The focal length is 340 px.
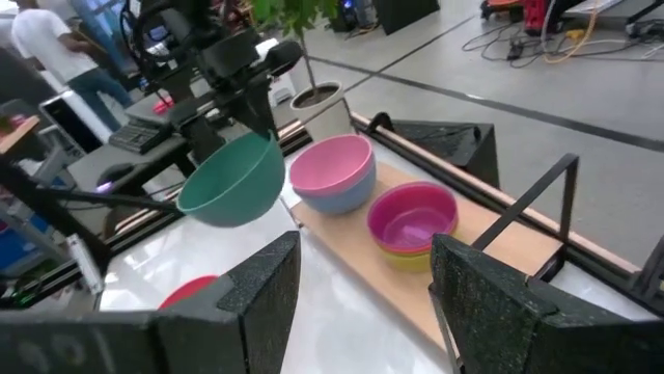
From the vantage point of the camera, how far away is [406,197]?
493mm

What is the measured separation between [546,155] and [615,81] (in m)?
0.83

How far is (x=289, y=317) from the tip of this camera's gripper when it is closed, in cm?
3.3

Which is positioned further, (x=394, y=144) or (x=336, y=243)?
(x=394, y=144)

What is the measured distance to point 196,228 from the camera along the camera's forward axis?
82.4cm

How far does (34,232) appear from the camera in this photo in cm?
193.3

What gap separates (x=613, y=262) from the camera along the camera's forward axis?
1.268 feet

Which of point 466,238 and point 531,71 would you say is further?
point 531,71

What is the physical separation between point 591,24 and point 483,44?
86.8 centimetres

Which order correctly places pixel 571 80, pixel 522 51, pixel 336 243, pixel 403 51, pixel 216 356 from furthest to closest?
1. pixel 403 51
2. pixel 522 51
3. pixel 571 80
4. pixel 336 243
5. pixel 216 356

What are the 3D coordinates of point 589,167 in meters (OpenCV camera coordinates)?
(1.262, -0.102, 1.653)

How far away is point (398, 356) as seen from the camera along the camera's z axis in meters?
0.41

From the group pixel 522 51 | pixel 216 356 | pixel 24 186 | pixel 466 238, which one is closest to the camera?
pixel 216 356

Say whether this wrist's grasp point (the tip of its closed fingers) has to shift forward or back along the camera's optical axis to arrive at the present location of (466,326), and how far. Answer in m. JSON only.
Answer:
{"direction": "back", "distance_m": 0.026}

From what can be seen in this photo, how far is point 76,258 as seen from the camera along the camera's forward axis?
0.77m

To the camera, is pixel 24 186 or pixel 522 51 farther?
pixel 522 51

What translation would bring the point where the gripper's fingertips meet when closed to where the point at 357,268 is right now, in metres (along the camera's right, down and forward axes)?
(0.021, 0.098, 0.378)

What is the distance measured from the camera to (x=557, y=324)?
0.05 m

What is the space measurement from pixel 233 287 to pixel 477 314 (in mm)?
55

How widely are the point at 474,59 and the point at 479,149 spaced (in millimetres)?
2285

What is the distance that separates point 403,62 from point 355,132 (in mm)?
2995

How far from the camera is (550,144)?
6.144 ft

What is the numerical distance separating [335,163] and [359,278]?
0.21m

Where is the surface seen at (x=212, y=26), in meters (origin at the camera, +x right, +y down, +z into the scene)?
(-0.148, -0.194, 0.399)

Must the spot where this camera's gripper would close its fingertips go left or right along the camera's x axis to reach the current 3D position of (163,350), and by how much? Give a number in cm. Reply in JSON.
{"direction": "left", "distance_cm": 3.0}

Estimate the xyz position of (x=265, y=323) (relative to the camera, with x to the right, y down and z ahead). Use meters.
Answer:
(-0.015, 0.029, 0.072)

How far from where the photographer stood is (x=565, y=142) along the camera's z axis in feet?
6.04
